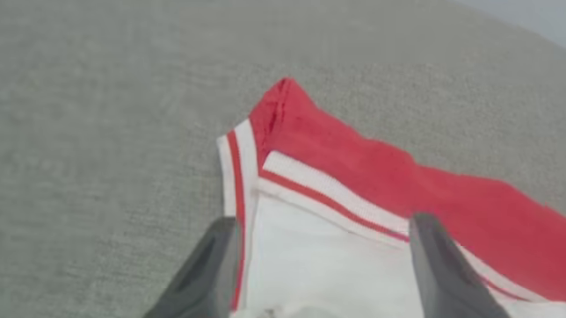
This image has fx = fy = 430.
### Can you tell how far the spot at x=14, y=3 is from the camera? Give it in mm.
about 223 millimeters

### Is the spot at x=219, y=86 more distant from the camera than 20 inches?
no

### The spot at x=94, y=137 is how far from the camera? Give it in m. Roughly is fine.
about 0.19 meters

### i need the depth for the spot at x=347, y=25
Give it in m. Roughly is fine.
about 0.29 meters

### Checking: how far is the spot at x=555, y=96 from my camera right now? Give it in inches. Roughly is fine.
about 12 inches

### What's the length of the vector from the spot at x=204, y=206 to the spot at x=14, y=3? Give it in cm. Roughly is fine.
about 14 centimeters

